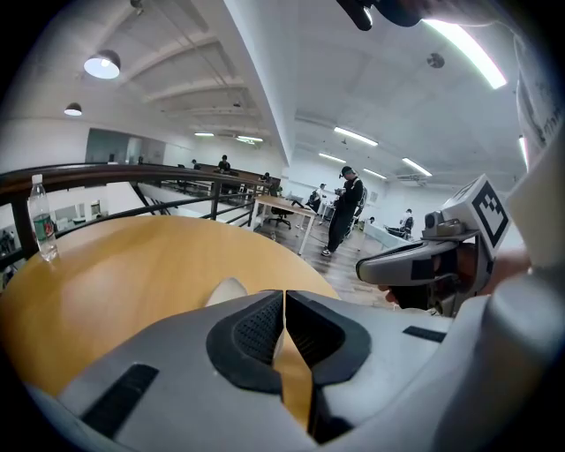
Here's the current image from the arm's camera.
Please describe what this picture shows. A wide-angle view over a gripper shows a round wooden table with a clear bottle on it, a dark railing, and a large white-ceilinged workspace with desks and several people in the background.
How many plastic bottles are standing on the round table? One bottle.
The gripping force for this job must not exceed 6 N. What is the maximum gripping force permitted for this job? The maximum permitted gripping force is 6 N.
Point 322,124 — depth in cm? Around 373 cm.
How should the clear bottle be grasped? Grip it gently around the middle of its body and keep it upright, so that it is neither crushed nor tipped over.
